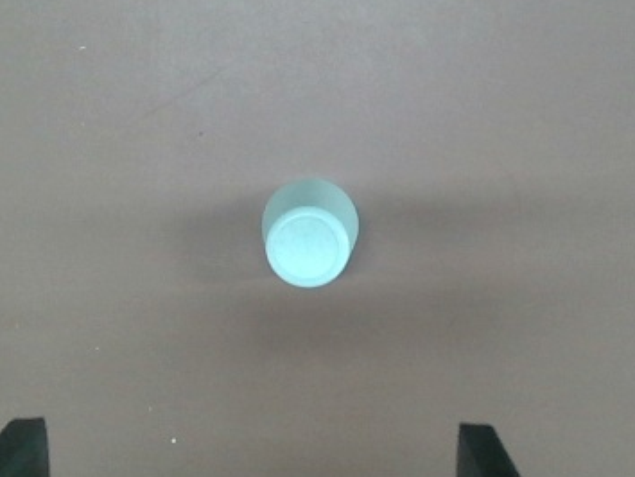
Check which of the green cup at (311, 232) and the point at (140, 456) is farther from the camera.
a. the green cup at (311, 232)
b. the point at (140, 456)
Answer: b
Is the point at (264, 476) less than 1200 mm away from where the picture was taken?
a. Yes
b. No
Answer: a
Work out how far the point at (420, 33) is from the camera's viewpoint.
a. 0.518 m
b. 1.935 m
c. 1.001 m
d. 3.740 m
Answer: a
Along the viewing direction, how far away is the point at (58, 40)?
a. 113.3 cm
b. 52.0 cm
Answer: b
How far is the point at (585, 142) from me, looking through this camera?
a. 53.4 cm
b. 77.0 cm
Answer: a
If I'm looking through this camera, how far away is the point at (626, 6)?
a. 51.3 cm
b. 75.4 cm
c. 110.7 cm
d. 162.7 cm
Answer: a
